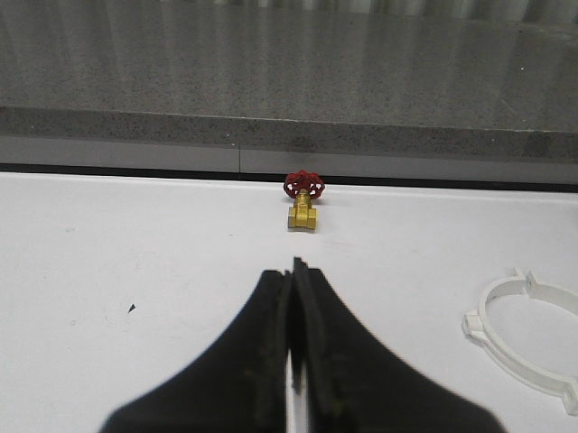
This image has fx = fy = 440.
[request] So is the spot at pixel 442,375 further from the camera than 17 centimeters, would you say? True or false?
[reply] True
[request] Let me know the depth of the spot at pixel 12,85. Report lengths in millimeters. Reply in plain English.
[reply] The spot at pixel 12,85 sits 608 millimeters from the camera.
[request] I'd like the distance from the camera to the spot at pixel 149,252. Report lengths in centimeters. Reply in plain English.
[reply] The spot at pixel 149,252 has a depth from the camera of 49.1 centimeters.
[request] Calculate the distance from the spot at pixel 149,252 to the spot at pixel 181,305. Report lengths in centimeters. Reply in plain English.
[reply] A string stretched from the spot at pixel 149,252 to the spot at pixel 181,305 would measure 9.0 centimeters.
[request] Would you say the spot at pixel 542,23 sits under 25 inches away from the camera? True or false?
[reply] False
